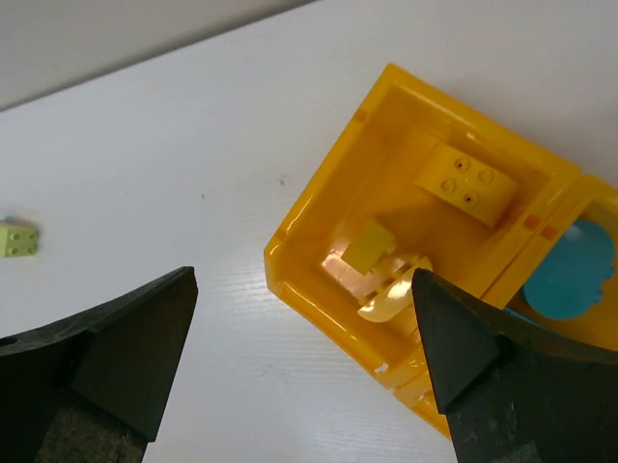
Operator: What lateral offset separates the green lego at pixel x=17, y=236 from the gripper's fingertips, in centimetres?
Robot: left by 32.5 centimetres
